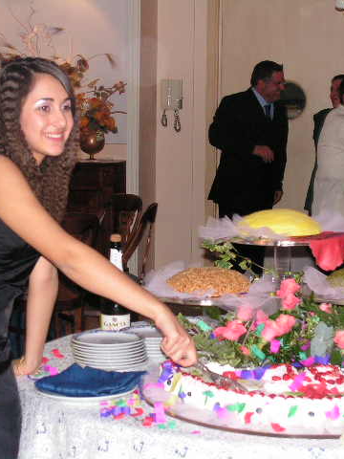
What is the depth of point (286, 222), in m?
2.935
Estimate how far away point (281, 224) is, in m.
2.935
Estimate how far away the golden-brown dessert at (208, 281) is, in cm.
295.0
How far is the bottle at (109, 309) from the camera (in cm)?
323.0
